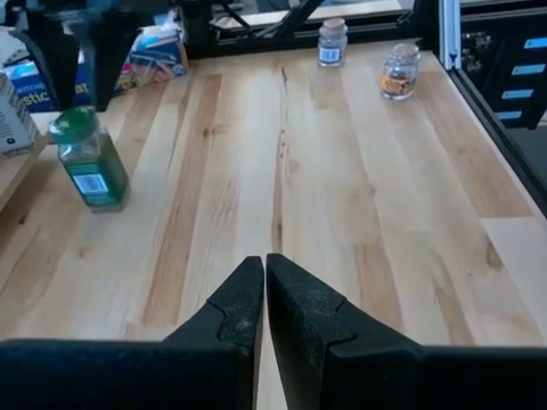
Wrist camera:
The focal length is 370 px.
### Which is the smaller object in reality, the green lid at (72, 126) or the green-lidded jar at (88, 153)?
The green lid.

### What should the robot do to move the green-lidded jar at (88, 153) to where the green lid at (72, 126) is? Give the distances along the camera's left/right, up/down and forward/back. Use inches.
0.4 in to the left; 0.9 in up; 0.5 in back.

